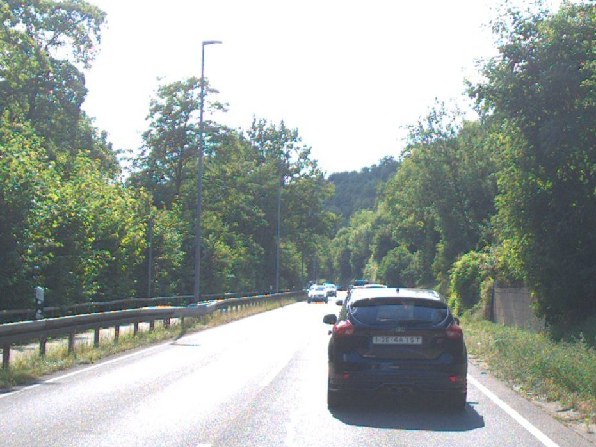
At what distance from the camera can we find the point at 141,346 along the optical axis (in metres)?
24.9

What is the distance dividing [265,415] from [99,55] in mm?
46093

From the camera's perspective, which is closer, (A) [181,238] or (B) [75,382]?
(B) [75,382]

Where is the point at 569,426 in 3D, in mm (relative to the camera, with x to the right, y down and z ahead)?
(3022, 2147, 11237)

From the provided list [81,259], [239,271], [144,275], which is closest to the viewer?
[81,259]

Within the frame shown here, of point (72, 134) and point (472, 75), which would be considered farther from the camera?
point (72, 134)

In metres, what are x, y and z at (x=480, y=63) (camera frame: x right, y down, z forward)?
(4.38, -3.65, 24.76)

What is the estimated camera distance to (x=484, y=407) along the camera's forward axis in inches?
511

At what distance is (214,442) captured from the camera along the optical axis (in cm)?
998

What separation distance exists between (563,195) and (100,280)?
18.6 meters

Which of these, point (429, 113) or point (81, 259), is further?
point (429, 113)

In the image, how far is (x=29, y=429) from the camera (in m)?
11.0

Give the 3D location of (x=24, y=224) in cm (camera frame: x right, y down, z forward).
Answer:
(-723, 5, 2823)

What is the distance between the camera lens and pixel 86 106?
51166 millimetres

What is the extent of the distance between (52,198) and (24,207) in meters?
6.66

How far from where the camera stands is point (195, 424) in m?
11.2

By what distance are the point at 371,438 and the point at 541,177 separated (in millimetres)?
15889

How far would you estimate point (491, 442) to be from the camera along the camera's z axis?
9898 mm

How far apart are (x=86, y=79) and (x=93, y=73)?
9.90 feet

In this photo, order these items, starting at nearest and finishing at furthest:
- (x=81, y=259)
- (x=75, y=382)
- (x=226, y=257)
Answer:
(x=75, y=382)
(x=81, y=259)
(x=226, y=257)

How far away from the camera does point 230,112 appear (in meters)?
70.1

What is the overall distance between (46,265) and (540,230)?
1323cm

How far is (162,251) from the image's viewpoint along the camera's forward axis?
1766 inches
